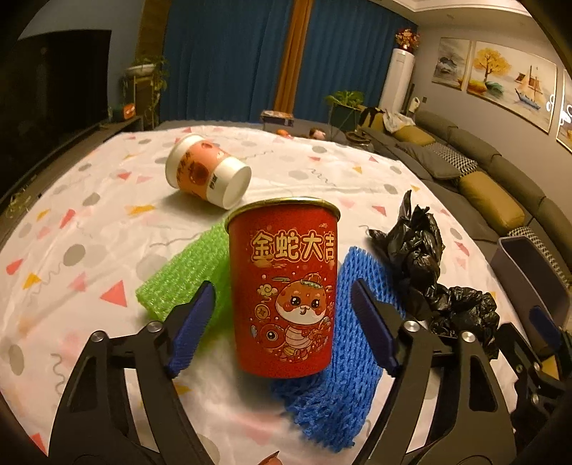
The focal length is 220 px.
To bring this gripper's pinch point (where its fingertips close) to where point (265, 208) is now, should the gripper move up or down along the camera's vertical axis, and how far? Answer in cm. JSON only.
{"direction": "up", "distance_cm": 4.3}

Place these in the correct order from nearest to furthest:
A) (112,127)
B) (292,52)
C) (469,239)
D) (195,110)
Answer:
1. (469,239)
2. (112,127)
3. (292,52)
4. (195,110)

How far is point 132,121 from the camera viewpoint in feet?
4.372

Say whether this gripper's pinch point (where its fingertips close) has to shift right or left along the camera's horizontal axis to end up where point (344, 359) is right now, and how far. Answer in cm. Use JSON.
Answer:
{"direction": "right", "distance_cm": 4.1}

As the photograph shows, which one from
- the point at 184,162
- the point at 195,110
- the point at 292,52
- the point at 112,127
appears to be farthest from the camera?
the point at 195,110

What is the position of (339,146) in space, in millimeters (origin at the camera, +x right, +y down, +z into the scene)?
(133, -196, 485)

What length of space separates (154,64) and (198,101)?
120.3cm

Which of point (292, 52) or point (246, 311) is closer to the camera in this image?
point (246, 311)

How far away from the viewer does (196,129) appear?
0.432 m

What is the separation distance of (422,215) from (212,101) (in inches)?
123.70

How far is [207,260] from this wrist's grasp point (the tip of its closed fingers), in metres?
0.053

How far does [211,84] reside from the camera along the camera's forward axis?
2.388 meters

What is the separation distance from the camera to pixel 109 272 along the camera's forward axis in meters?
0.142

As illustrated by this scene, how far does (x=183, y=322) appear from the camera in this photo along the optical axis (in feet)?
0.242

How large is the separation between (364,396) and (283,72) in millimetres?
3158

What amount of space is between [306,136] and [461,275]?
1218 mm

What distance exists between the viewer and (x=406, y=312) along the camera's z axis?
0.532 ft

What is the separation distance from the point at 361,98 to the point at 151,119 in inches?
75.39

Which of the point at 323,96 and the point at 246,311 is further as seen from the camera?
the point at 323,96

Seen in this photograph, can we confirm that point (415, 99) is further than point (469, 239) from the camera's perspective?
Yes

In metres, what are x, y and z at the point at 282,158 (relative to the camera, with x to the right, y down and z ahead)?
(-0.002, -0.122, 0.370)

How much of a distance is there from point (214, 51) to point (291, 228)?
321.3 centimetres

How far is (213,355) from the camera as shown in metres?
0.118

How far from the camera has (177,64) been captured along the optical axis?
82.63 inches

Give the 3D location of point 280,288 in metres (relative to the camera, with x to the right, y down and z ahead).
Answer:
(-0.001, 0.026, 0.090)

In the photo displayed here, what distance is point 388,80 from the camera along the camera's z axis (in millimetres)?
2354

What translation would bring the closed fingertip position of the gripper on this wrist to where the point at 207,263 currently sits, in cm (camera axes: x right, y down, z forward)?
(-5.1, -1.1, 0.7)
